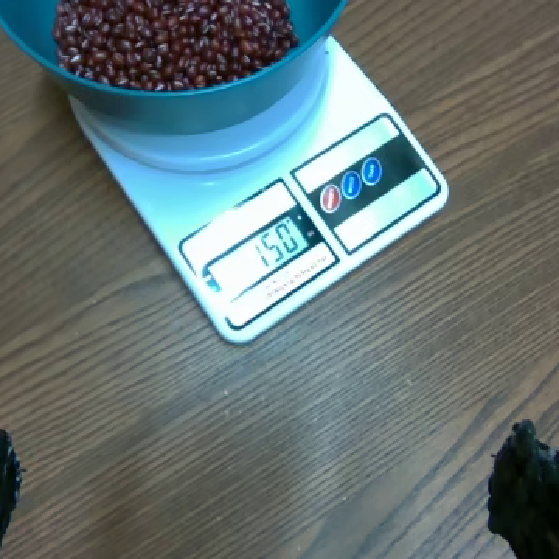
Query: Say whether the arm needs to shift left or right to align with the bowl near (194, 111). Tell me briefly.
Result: I'd say left.
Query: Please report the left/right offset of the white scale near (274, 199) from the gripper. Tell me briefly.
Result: 0.2 in right or so.
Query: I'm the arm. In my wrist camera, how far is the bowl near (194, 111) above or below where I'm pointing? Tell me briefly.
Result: Target offset 1.7 in up.
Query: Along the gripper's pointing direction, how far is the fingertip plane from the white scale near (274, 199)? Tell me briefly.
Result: 7.6 in.
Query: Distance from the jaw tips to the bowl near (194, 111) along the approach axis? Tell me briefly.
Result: I'd say 6.1 in.
